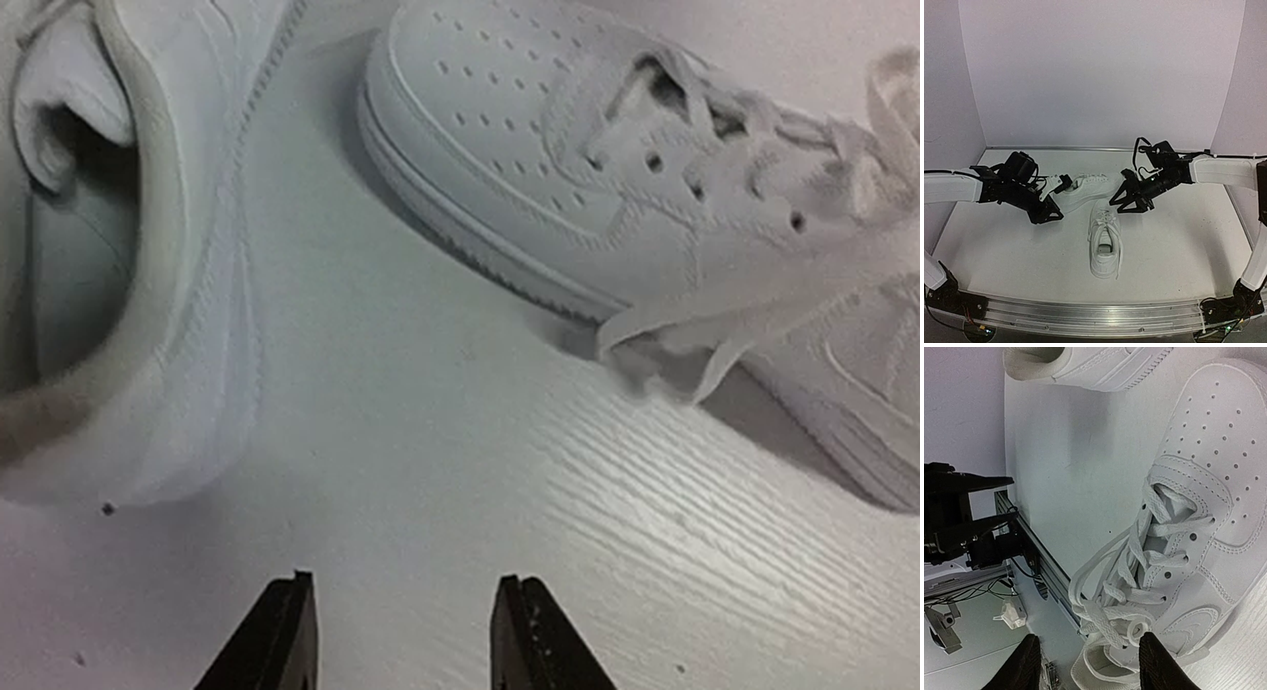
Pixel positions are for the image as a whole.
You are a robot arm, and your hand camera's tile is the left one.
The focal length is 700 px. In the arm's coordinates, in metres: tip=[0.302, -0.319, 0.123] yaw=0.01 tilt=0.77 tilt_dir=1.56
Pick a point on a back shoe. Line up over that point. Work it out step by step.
Back shoe: at (166, 163)
Going straight down, the gripper lands at: (410, 536)
Offset right in the image ≈ -0.054 m
Offset up in the image ≈ 0.085 m
Image right, in the arm's axes = (cos(yaw), sin(yaw)) = (cos(0.01), sin(0.01)) = (1.000, 0.010)
Image up, in the arm's axes = (-sin(yaw), cos(yaw)) = (-0.010, 1.000)
Move = offset right × image right + offset up × image up = -0.054 × (1.000, 0.010) + 0.085 × (-0.010, 1.000) = (-0.055, 0.084) m
Goal = tip + move = (0.302, -0.319) + (-0.055, 0.084) = (0.247, -0.235) m
Distance to move = √((-0.055)² + 0.084²) = 0.100 m
Lined up before moving (within 0.02 m)? 0.100 ≥ 0.02, so no
